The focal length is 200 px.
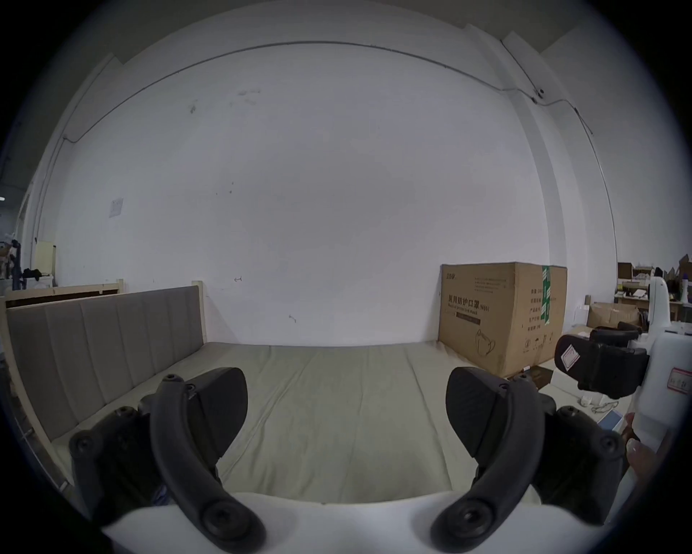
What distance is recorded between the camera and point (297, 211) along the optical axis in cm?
113.7

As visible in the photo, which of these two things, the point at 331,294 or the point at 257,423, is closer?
the point at 257,423

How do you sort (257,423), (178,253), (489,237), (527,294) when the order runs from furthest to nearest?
(489,237), (178,253), (527,294), (257,423)

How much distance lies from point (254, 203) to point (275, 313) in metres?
0.67

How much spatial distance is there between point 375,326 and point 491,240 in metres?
1.09

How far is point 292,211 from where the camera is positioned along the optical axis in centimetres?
113.4

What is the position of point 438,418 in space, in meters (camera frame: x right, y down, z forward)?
(0.277, 0.422, 0.481)

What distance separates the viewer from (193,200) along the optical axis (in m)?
1.06

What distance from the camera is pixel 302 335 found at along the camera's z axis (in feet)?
3.79

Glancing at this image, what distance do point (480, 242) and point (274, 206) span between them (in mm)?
1419

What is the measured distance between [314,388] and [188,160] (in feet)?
5.47

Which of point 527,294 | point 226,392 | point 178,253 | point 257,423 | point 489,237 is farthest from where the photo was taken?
point 489,237

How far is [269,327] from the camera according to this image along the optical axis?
3.720ft

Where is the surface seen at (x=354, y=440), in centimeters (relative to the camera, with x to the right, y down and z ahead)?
(2.3, 42.0, 42.3)

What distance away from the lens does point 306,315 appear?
45.55 inches

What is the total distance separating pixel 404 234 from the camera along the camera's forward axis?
1208 millimetres

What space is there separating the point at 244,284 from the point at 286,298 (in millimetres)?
267

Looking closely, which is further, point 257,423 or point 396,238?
point 396,238

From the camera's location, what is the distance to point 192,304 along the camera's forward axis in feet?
3.11

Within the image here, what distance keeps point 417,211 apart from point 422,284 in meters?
0.47

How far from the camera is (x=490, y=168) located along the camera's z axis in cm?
126.4

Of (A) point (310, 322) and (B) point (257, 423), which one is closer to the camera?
(B) point (257, 423)

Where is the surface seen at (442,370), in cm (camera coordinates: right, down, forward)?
(43.3, 41.6, 79.7)
